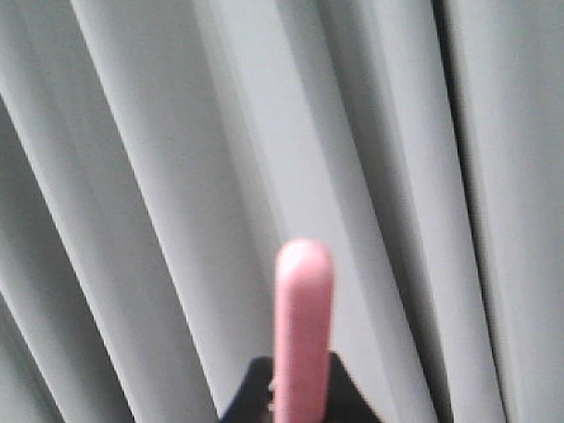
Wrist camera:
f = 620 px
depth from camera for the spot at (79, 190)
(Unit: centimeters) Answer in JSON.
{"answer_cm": 53.2}

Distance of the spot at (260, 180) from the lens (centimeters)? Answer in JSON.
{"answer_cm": 50.9}

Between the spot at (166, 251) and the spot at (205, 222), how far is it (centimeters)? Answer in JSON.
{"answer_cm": 4.0}

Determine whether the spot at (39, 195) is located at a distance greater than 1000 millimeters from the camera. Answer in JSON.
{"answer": false}

